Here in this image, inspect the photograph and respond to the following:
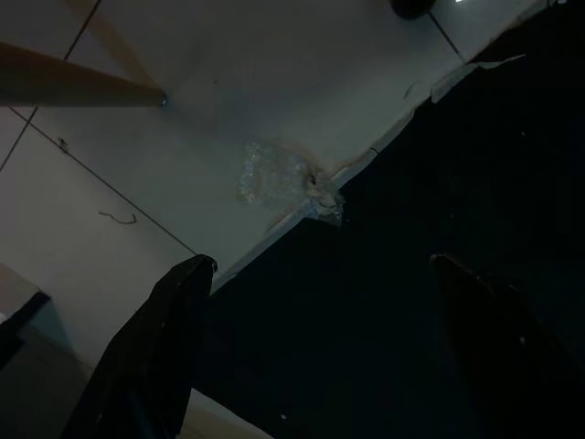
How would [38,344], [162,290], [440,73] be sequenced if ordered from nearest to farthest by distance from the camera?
[162,290] < [440,73] < [38,344]

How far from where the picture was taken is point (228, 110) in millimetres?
602

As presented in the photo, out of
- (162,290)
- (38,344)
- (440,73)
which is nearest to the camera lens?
(162,290)

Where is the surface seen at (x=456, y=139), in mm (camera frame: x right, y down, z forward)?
(254, -125, 587)

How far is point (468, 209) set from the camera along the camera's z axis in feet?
2.086

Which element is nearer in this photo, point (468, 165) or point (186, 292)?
point (186, 292)

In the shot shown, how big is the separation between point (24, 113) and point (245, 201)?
1.384ft

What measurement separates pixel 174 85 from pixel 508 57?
0.504 m

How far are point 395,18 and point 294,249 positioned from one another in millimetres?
410

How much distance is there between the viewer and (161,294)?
3.28 inches

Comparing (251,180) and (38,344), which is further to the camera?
(38,344)

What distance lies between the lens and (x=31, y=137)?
0.678m

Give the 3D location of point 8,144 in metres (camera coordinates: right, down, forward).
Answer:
(-0.533, -0.137, 0.687)

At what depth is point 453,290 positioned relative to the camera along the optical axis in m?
0.099

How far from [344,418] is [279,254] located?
0.501 metres

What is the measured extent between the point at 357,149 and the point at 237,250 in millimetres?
303

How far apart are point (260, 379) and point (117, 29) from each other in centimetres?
76.3

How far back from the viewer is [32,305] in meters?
0.846

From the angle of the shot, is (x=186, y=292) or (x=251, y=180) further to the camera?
(x=251, y=180)

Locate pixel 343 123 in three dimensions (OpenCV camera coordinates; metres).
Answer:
(0.076, -0.151, 0.593)

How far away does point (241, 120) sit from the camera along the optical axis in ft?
1.992

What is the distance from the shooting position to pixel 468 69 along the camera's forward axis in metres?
0.543

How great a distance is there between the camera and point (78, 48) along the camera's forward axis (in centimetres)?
58.3
